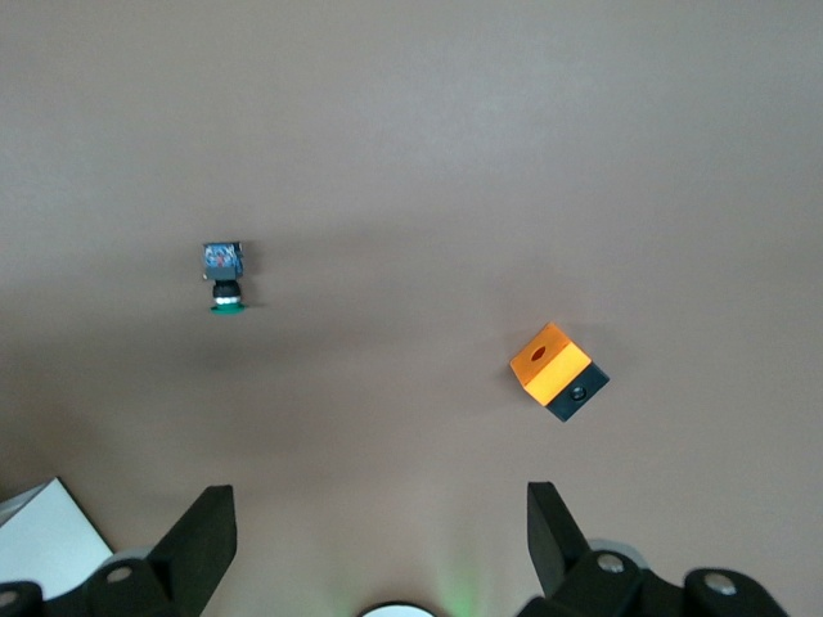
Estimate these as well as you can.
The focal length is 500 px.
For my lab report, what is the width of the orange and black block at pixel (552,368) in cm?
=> 9.2 centimetres
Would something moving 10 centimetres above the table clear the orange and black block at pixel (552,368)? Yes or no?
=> yes
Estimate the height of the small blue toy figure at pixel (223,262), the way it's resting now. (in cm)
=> 2.8 centimetres
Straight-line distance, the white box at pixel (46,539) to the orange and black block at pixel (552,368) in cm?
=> 60.8 centimetres
